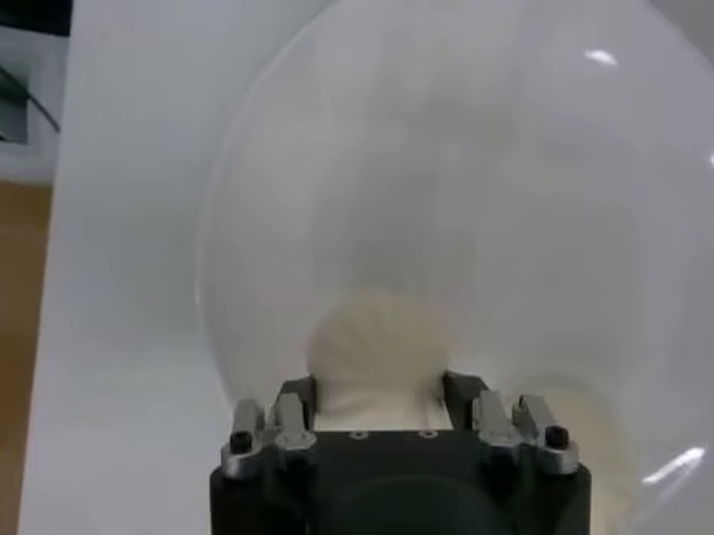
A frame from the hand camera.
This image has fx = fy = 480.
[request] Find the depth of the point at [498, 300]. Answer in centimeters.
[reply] 27.0 cm.
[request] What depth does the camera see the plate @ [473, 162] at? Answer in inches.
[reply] 10.4 in.
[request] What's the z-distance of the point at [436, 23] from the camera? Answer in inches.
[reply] 9.8 in.
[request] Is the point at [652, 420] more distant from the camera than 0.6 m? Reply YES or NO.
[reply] NO.
